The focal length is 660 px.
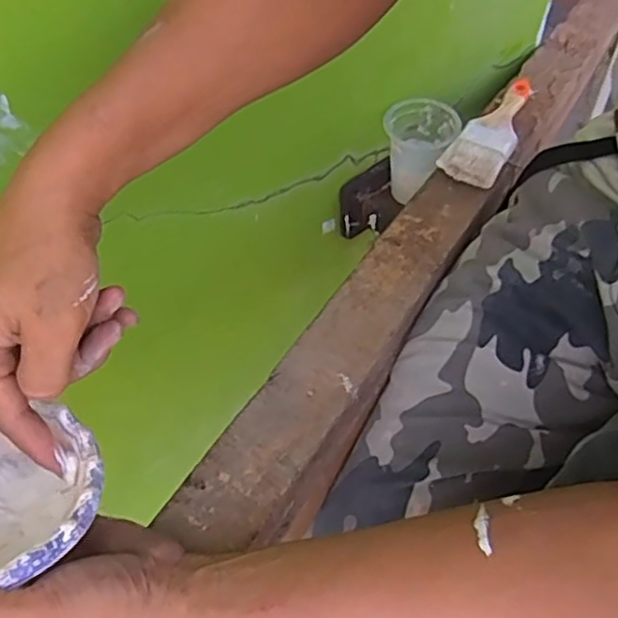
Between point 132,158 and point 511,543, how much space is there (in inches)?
10.37

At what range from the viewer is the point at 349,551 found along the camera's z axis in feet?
1.057

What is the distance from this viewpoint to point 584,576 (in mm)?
287

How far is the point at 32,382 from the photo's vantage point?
12.15 inches

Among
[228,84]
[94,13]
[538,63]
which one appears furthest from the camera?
[538,63]

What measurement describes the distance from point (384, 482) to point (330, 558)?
5.37 inches

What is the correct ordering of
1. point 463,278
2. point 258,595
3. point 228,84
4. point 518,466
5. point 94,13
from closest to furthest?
point 258,595, point 228,84, point 94,13, point 518,466, point 463,278

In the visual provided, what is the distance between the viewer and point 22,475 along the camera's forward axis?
0.375m

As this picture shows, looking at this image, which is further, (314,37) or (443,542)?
(314,37)

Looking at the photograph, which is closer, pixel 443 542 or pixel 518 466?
pixel 443 542

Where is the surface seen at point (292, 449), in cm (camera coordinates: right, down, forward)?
(-1.1, 8.9, 41.9)

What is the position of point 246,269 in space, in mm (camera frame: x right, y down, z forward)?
(-64, -40, 673)

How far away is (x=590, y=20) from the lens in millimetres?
791

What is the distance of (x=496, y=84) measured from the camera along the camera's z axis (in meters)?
0.751

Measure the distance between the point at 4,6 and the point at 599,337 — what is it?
0.417 meters

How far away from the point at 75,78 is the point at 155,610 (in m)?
0.309

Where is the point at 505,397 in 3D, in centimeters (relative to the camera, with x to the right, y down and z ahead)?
(13.6, 6.1, 45.7)

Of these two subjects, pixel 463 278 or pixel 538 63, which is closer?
pixel 463 278

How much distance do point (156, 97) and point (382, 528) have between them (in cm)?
24.4

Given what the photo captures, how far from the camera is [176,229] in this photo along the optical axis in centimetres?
56.9

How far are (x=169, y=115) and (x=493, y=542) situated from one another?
262mm

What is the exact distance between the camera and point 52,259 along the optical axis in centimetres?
30.5

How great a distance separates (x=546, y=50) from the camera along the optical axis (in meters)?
0.753
